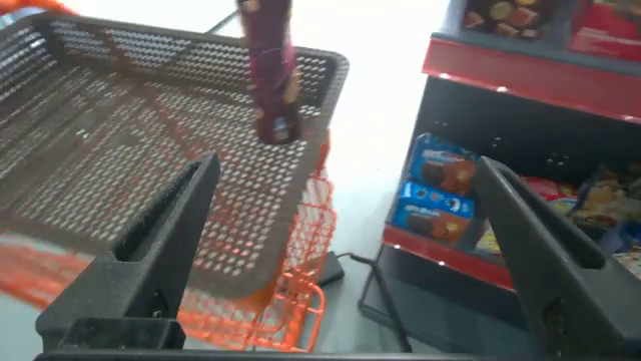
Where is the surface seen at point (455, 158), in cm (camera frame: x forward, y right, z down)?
(58.5, 23.9, -4.6)

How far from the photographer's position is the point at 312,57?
43.5 centimetres

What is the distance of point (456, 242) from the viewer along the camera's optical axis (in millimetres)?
608

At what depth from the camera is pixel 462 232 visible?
1.917 feet

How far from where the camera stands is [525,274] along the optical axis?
93 mm

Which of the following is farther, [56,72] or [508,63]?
[56,72]

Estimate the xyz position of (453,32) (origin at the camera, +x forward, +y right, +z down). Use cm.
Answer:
(34.7, 14.1, -16.2)

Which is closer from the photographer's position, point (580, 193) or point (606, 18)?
point (606, 18)

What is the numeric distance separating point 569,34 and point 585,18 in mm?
17

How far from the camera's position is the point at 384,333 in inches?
33.64

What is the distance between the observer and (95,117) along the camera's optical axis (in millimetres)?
480

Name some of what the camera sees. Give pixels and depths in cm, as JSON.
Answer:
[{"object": "chip can", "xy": [270, 69], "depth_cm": 33.5}]

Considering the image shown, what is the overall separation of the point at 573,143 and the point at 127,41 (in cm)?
70.9

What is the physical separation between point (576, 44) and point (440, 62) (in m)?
0.126

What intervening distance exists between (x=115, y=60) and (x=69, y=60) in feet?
0.294

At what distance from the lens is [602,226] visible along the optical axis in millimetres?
520

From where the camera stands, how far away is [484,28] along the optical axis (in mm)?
345
